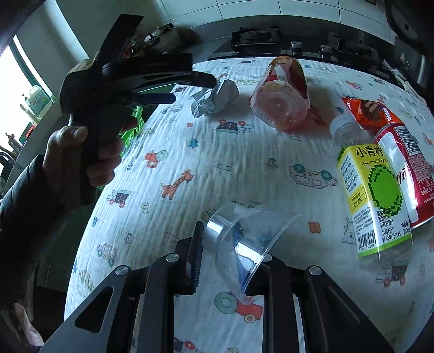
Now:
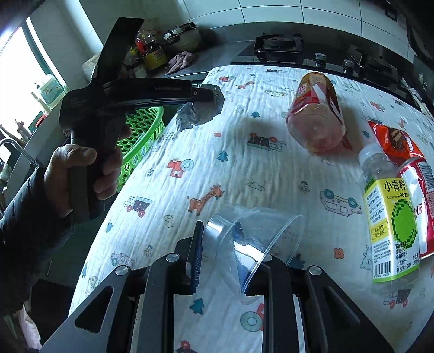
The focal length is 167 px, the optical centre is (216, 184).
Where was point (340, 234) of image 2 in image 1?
[314, 207]
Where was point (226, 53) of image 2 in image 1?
[204, 51]
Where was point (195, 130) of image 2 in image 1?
[170, 123]
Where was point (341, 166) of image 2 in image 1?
[313, 141]
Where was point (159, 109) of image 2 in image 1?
[138, 108]
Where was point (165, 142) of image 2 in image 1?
[143, 138]
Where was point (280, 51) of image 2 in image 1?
[257, 44]
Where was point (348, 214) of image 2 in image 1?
[322, 186]
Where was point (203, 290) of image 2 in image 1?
hidden
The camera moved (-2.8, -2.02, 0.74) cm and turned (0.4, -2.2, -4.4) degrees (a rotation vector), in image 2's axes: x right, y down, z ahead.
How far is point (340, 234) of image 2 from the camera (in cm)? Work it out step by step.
In image 1: (314, 207)
Lens distortion: too large to triangulate
Estimated depth ≈ 13.4 cm
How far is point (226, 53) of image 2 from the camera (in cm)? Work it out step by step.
In image 1: (204, 51)
Lens distortion: too large to triangulate
Estimated depth ≈ 56.8 cm
